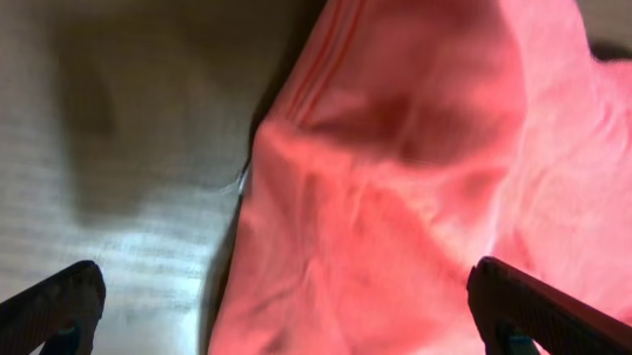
Give me the fingertip distance to the red cloth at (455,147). Reply in plain English.
The red cloth lies roughly 8.0 centimeters from the fingertips.
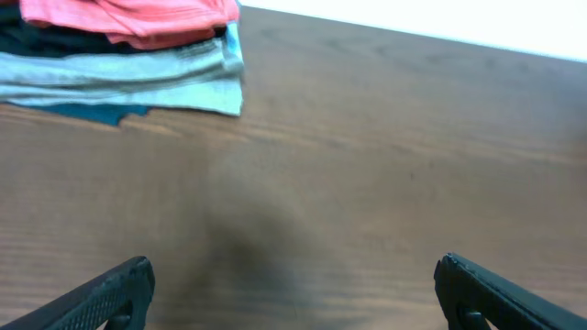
Give me the fingertip distance to the red cloth at (156,24). Reply in plain English.
The red cloth at (156,24) lies roughly 26.6 centimeters from the fingertips.
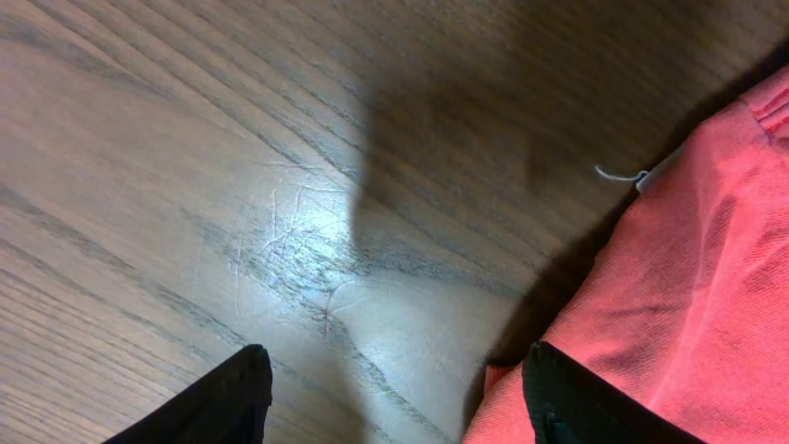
Give me the fingertip distance to the red cloth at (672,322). Reply in plain English.
The red cloth lies roughly 10.3 centimeters from the fingertips.
